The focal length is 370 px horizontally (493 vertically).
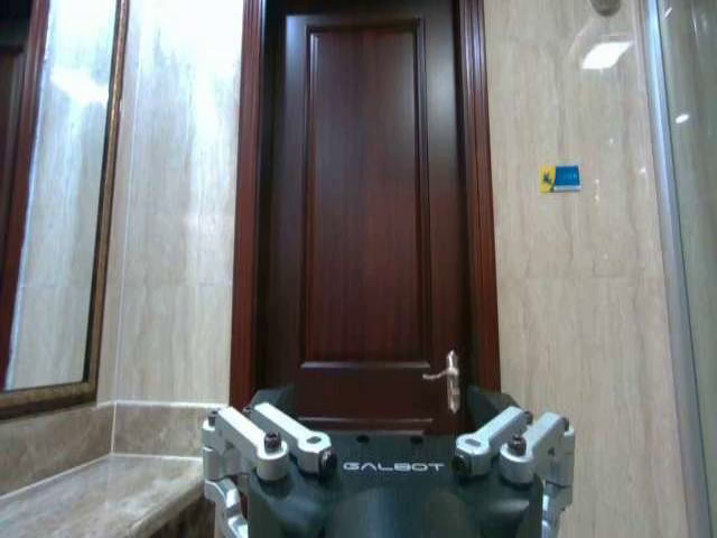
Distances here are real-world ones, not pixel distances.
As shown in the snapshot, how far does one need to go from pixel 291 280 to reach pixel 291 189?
9.73 inches

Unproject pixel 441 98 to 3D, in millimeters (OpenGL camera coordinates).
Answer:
(277, 474, -1305)

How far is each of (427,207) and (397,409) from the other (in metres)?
0.524

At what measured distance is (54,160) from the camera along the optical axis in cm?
124.7

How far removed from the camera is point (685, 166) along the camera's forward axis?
1088 millimetres

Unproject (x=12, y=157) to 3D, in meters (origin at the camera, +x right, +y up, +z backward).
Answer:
(-1.234, 0.303, -1.260)

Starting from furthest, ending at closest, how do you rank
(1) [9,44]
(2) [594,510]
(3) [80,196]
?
(1) [9,44] → (3) [80,196] → (2) [594,510]

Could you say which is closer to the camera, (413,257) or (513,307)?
(513,307)

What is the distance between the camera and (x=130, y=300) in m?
1.193

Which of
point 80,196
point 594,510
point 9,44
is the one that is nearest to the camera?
point 594,510

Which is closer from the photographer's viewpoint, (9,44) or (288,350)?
(288,350)

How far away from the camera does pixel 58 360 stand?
115.3cm

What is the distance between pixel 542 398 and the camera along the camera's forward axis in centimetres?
107.2

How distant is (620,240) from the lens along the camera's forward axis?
3.650 ft

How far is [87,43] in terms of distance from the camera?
130.3 cm

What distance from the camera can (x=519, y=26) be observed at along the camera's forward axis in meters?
1.220

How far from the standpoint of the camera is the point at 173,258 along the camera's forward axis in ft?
3.956

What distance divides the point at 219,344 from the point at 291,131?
0.620 m

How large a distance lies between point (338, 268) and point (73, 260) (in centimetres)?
88.3

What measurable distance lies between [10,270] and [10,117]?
50.6cm

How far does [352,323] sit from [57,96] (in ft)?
3.967

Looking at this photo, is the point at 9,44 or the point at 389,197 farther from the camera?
the point at 9,44

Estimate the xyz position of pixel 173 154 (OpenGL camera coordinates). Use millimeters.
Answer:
(-668, 310, -1252)
